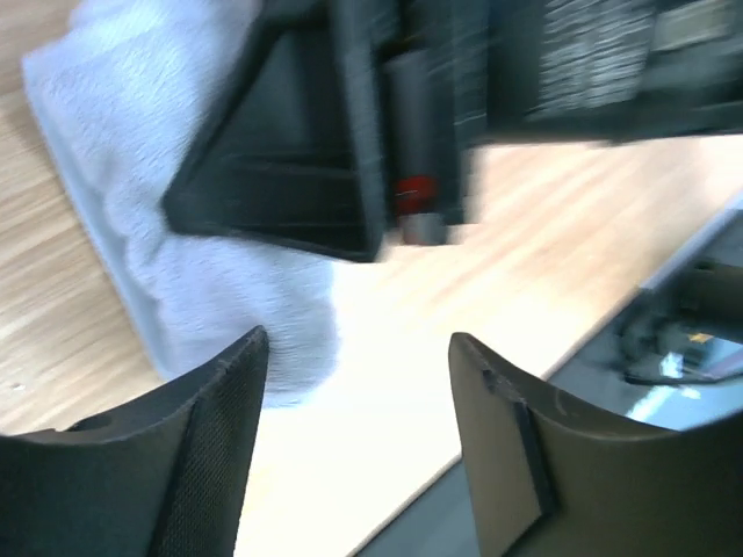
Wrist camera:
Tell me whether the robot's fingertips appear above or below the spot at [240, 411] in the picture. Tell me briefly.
The robot's fingertips appear above the spot at [240, 411] in the picture.
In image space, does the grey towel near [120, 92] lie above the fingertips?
Yes.
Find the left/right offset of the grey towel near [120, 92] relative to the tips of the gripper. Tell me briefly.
Something like 7.2 cm left.
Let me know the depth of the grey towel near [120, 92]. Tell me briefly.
The depth is 13.5 cm.
